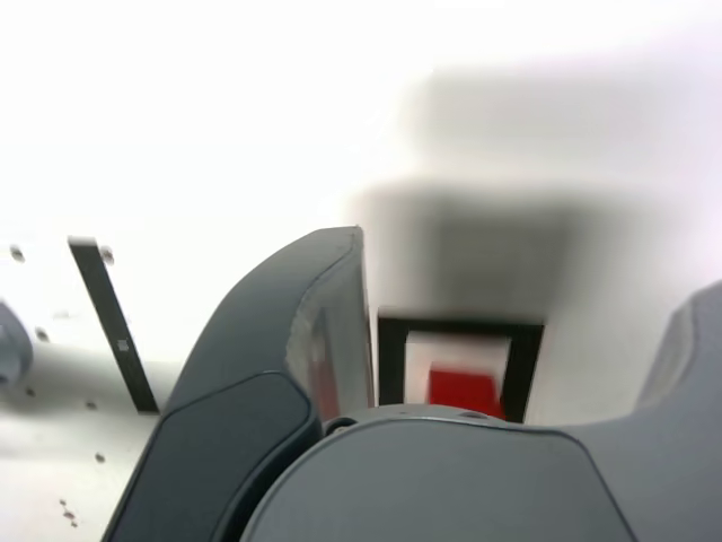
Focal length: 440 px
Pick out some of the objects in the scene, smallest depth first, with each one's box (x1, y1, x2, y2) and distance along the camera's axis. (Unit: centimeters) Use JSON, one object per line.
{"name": "black square frame", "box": [378, 315, 544, 423], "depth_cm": 25.8}
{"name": "black strip", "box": [501, 326, 543, 422], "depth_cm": 26.2}
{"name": "red block", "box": [428, 367, 504, 419], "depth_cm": 26.9}
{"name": "black strip", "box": [378, 316, 411, 405], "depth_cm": 27.0}
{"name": "black strip", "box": [69, 239, 159, 413], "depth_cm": 27.3}

